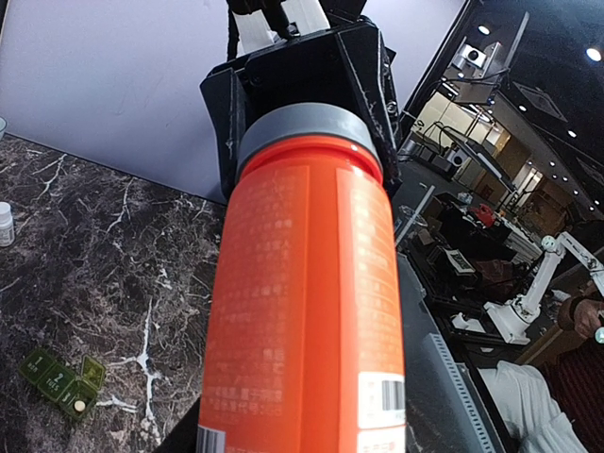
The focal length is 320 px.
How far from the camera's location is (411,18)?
581mm

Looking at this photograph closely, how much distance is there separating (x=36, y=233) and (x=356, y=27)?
0.508 metres

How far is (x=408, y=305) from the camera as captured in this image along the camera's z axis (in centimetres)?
72.4

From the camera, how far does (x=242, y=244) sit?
7.1 centimetres

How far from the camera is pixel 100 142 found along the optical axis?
2.126ft

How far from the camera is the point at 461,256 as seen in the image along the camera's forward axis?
3.056 metres

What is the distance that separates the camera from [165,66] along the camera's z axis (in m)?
0.588

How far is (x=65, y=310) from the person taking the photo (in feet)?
1.092

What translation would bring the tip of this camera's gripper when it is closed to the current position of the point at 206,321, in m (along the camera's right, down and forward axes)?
(-0.128, 0.079, 0.346)

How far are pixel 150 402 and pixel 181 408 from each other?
30.0 centimetres

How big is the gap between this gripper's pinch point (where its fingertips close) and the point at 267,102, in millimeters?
143

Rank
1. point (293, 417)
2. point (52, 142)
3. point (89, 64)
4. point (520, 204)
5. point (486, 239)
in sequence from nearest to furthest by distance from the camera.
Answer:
point (293, 417) → point (89, 64) → point (52, 142) → point (486, 239) → point (520, 204)

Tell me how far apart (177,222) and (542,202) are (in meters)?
5.555

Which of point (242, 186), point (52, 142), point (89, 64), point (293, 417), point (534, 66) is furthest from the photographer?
point (534, 66)

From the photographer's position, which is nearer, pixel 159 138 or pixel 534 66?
pixel 159 138

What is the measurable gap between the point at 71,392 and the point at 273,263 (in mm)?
330

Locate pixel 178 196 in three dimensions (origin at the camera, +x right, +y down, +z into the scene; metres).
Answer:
(-0.244, -0.066, 0.656)

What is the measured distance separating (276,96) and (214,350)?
139 millimetres

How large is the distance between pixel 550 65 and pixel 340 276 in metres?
4.996

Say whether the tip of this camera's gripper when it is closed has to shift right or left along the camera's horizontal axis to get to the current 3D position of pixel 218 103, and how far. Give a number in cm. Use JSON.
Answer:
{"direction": "left", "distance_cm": 3.7}

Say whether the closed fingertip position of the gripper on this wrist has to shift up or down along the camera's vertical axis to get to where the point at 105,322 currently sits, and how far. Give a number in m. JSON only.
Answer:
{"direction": "down", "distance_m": 0.066}

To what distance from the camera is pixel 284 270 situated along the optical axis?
0.210 feet

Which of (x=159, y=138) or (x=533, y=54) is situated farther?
(x=533, y=54)

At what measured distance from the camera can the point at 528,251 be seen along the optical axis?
3525 mm

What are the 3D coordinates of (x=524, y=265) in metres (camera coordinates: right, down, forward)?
(3.009, 0.491, 3.479)

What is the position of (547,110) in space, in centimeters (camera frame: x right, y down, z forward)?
(404.0, -186.3, 381.6)
